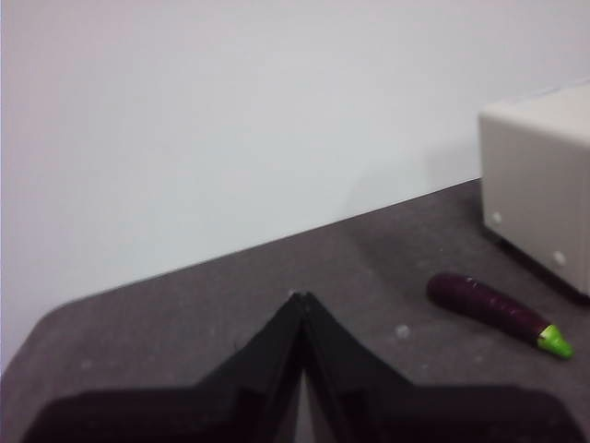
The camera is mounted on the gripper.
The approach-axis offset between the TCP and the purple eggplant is 286 millimetres.
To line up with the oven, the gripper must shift right.
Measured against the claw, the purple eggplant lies right.
